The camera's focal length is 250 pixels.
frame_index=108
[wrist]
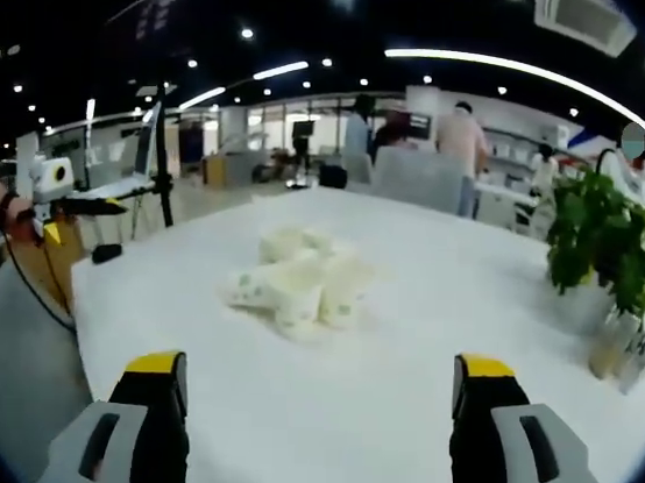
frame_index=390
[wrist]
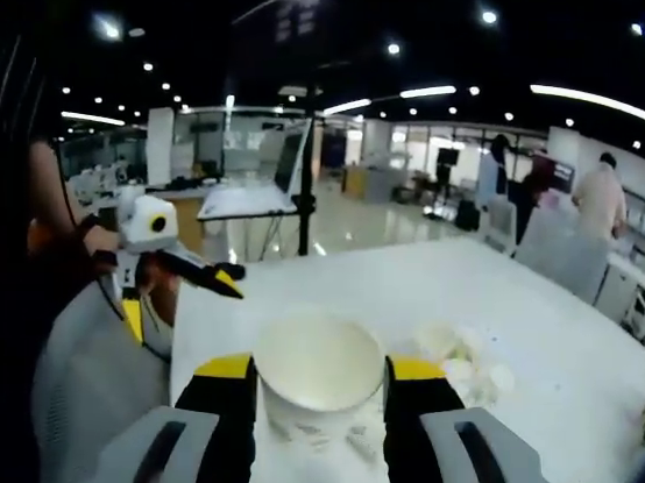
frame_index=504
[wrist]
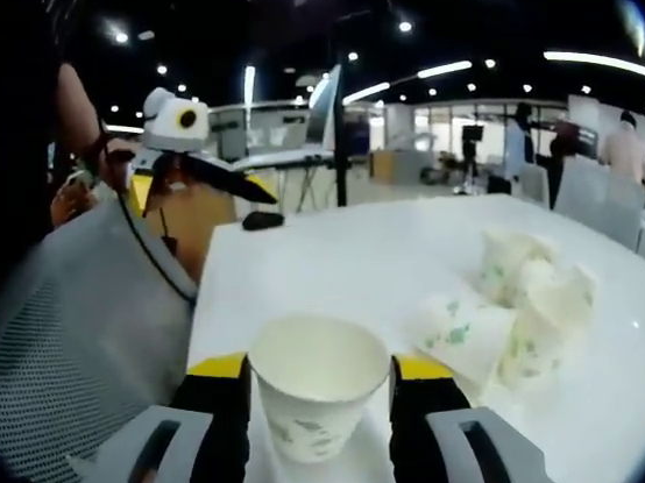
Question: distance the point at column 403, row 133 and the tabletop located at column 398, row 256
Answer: 5.61 meters

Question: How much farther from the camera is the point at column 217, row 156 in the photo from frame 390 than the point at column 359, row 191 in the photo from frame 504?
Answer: 0.85 meters

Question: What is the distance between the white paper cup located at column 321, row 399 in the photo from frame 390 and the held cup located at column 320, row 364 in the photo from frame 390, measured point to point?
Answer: 0.02 meters

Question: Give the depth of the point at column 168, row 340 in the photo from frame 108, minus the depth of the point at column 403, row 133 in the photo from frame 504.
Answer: -4.83 meters

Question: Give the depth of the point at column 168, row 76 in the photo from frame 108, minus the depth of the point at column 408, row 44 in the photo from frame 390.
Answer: 0.90 meters

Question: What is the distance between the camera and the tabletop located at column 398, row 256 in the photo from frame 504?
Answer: 0.39 meters

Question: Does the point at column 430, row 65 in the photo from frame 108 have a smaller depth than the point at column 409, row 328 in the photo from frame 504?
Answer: no

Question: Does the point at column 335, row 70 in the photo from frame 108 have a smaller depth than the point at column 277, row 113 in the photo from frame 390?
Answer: yes

